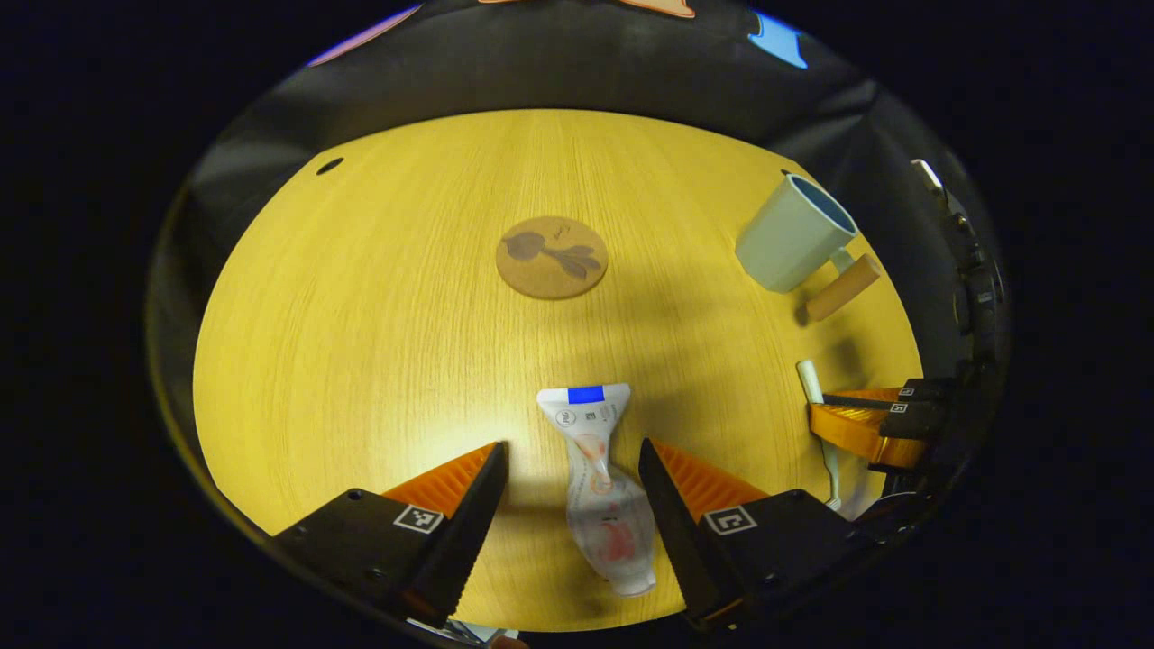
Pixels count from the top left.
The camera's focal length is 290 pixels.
(1) Looking at the picture, what's the actual width of the round brown coaster near (551, 251)?
Solution: Around 84 millimeters, I'd say.
(2) Which has the larger depth value, the round brown coaster near (551, 251) or the toothpaste tube near (607, 506)?
Solution: It's the round brown coaster.
(3) How much is the distance from the toothpaste tube near (607, 506) to the round brown coaster near (551, 251)?
Solution: I get 197 millimeters.
